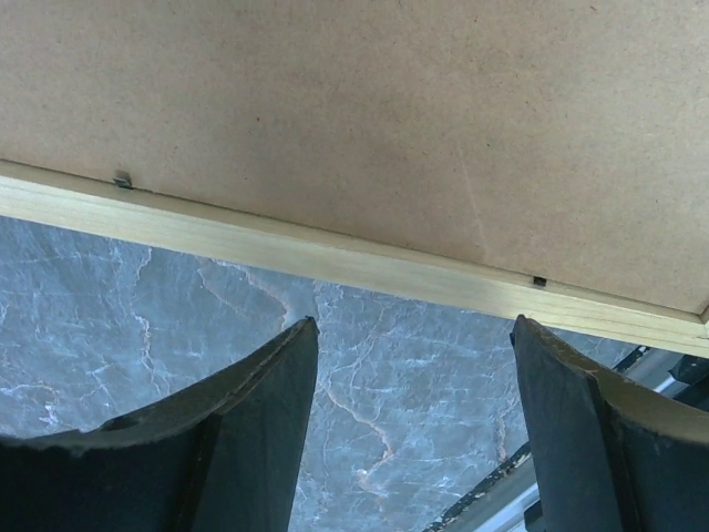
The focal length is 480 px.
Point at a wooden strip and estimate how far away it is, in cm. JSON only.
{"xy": [9, 188], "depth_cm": 13.8}
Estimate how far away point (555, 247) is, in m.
0.152
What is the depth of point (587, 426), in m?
0.085
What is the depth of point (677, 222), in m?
0.143
